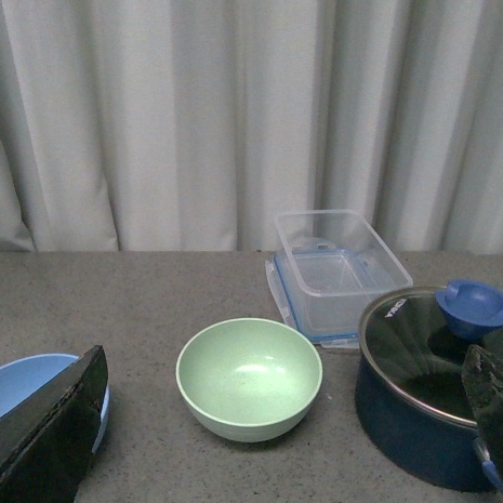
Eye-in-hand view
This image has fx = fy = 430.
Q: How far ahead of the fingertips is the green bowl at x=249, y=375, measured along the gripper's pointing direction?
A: 250 mm more.
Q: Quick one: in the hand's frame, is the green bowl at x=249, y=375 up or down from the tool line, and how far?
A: Move the gripper 257 mm down.
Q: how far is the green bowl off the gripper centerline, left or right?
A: I'd say 1 mm left.
